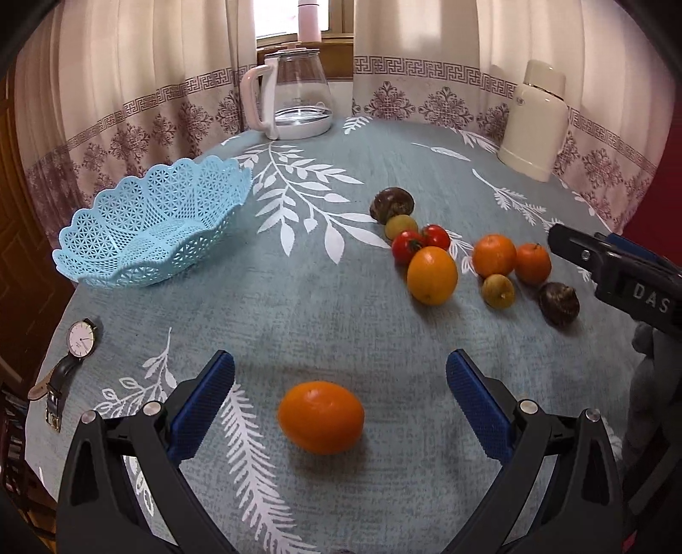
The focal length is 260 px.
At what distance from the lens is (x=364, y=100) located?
0.540 m

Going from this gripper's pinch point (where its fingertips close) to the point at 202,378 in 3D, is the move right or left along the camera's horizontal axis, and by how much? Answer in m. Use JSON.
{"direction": "left", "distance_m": 0.052}

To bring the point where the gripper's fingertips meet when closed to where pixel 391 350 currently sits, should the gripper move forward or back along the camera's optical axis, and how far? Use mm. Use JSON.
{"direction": "forward", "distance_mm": 25}

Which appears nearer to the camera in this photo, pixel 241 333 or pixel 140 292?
pixel 241 333

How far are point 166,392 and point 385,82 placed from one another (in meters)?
0.726

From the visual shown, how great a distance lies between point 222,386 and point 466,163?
0.449 m

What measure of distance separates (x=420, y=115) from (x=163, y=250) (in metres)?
0.670

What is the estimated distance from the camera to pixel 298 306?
0.181 m

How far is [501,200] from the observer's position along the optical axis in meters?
0.296

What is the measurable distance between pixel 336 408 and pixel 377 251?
0.483 feet

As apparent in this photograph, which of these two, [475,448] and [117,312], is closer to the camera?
[475,448]

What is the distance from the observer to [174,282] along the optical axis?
7.69 inches

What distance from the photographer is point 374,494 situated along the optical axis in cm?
9.8

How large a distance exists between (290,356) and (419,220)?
18.8cm

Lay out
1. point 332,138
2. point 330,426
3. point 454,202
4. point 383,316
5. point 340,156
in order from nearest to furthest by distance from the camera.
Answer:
point 330,426
point 383,316
point 454,202
point 340,156
point 332,138

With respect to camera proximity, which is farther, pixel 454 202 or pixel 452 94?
pixel 452 94

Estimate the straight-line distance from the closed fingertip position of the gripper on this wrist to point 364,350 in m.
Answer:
0.032

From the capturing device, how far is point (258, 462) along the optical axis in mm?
109

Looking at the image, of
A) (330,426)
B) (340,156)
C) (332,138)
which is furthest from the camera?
(332,138)

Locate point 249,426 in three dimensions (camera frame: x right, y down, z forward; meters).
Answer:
(-0.050, 0.083, 0.125)

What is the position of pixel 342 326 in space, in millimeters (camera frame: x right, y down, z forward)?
(3, 31, 169)

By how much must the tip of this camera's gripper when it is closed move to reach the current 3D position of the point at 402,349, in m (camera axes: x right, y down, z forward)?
(0.040, 0.009, 0.026)

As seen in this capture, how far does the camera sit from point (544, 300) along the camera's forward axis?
16.9 centimetres

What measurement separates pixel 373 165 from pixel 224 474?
379 mm

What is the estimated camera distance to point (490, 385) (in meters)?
0.078

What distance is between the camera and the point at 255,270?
0.674 ft

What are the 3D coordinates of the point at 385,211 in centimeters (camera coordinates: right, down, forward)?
(4.3, -6.2, 23.2)
